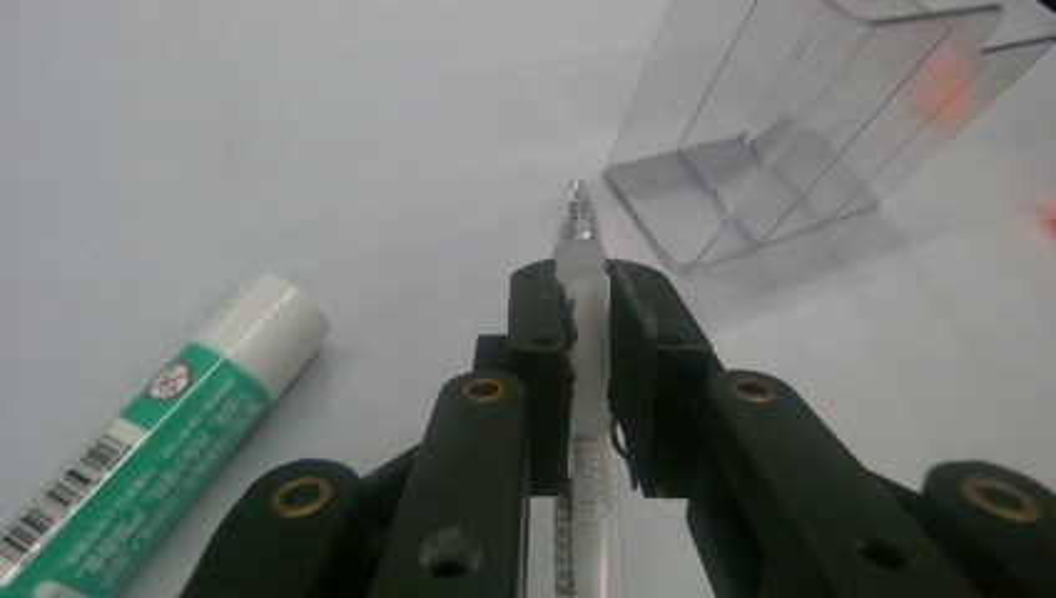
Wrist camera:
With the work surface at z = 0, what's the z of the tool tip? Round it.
6 cm.

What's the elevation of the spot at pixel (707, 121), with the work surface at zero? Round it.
5 cm.

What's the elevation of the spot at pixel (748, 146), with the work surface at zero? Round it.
6 cm.

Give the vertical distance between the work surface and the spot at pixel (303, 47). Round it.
0 cm.

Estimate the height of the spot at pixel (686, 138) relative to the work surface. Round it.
4 cm.

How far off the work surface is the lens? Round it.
15 cm.

